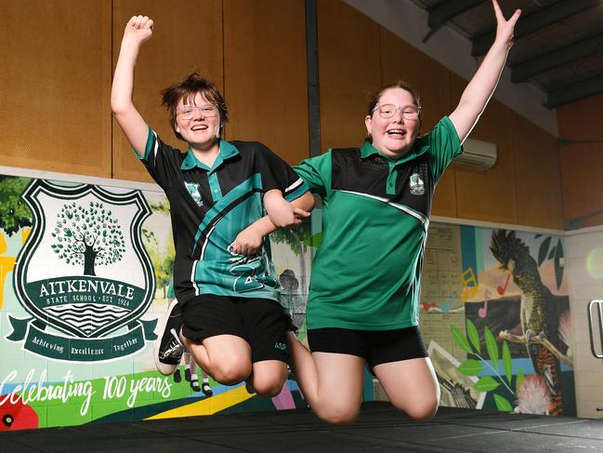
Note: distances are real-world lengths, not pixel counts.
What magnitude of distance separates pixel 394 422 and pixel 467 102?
301 cm

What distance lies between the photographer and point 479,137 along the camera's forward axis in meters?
8.13

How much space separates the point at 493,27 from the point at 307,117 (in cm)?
303

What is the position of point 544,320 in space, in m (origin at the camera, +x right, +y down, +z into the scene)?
(3.08, 1.19, 8.30)

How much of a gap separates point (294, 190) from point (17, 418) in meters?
3.39

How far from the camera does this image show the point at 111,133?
5383mm

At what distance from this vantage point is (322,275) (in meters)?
2.34

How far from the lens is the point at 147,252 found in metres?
5.33

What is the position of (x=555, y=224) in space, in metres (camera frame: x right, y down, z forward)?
(3.42, -0.03, 8.83)

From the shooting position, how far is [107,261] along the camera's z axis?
5121mm

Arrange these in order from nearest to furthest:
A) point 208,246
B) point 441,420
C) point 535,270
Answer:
point 208,246 < point 441,420 < point 535,270

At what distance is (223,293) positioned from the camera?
2.13 m

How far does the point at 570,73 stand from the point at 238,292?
25.5 feet

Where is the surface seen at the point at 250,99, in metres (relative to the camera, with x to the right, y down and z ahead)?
(-0.48, -1.20, 6.19)

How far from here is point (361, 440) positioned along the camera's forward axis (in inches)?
153

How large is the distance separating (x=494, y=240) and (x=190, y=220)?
6.43m

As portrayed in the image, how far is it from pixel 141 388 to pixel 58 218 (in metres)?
1.47

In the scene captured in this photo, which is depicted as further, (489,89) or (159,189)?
(159,189)

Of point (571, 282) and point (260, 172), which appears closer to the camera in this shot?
point (260, 172)

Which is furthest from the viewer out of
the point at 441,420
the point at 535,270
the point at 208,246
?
the point at 535,270

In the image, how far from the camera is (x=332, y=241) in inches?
91.4

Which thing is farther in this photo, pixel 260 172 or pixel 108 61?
pixel 108 61

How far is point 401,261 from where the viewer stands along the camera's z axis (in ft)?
7.45
